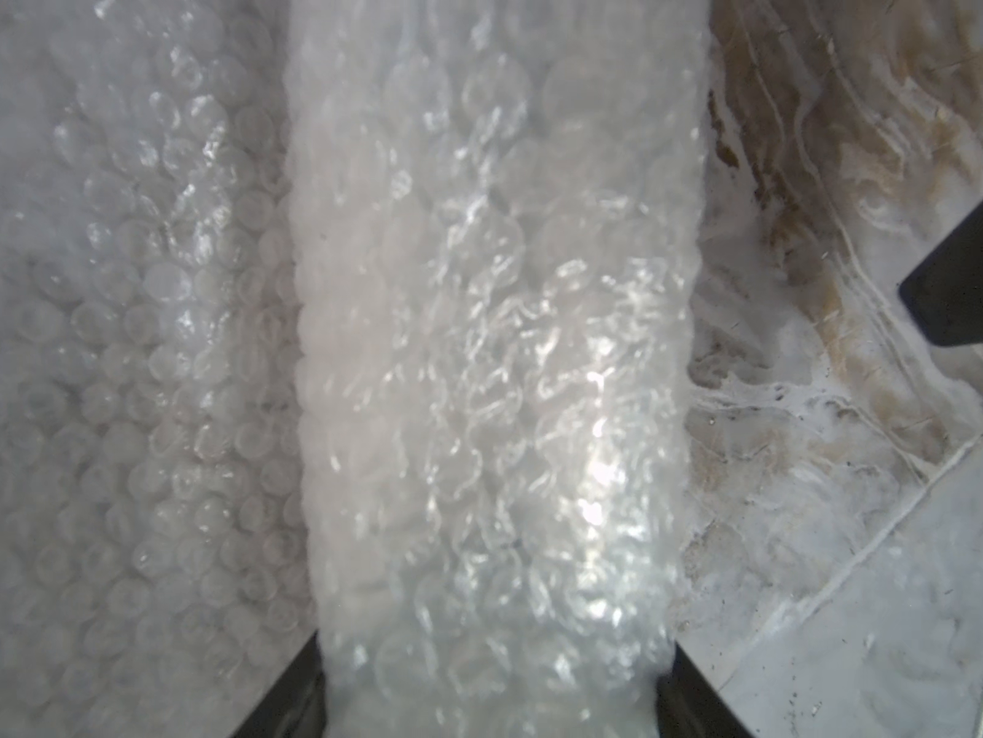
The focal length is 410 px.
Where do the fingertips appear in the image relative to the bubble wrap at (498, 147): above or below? below
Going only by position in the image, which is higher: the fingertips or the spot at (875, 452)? the spot at (875, 452)
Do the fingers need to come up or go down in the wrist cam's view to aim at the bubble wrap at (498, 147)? up
